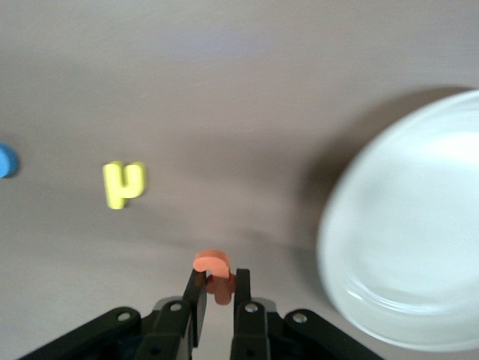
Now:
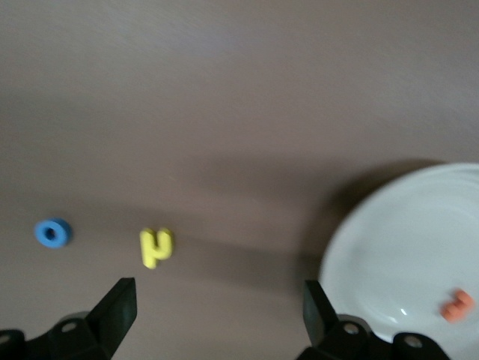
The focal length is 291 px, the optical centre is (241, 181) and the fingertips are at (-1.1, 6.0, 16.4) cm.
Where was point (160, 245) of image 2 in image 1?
[130, 181]
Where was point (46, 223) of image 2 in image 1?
out of view
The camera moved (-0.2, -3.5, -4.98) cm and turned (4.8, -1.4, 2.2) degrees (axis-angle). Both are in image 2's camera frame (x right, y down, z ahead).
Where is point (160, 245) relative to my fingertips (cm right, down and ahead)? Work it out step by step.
Same point in image 1: (130, 181)
Lens distortion: small
Without the rotation = (130, 181) rotated by (-4.8, 1.4, -2.2) degrees = (138, 209)
Disparity in y = 209 − 245 = -36 px
Pixels from centre = 209 − 181 = 28 px
Depth = (focal length × move down − pixels from centre × move ahead) ÷ disparity = (291 × (-3.5) − 28 × (-4.98)) ÷ (-36) = (-1018.5 − (-139.44)) ÷ (-36) = -879.06 ÷ (-36) = 24.4 cm
Right of the camera = (x − centre x) × depth ÷ focal length = (160 − 241) × 24.4 ÷ 291 = -6.8 cm
Down from the camera = (y − centre y) × depth ÷ focal length = (245 − 181) × 24.4 ÷ 291 = 5.4 cm
From the fingertips = (right, down, depth) − fingertips = (-6.8, 5.4, 24.4) − (-1.1, 6.0, 16.4) = (-5.7, -0.6, 8.0) cm
Is that point where the fingertips would close? no
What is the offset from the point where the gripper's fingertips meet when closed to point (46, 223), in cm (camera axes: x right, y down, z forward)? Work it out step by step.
Same point in image 1: out of view, so can't triangulate
Estimated depth ≈ 23.8 cm
Right of the camera ≈ -16.2 cm
Down from the camera ≈ 3.5 cm
From the fingertips = (right, down, depth) − fingertips = (-16.2, 3.5, 23.8) − (-1.1, 6.0, 16.4) = (-15.1, -2.5, 7.4) cm
Is that point where the fingertips would close? no
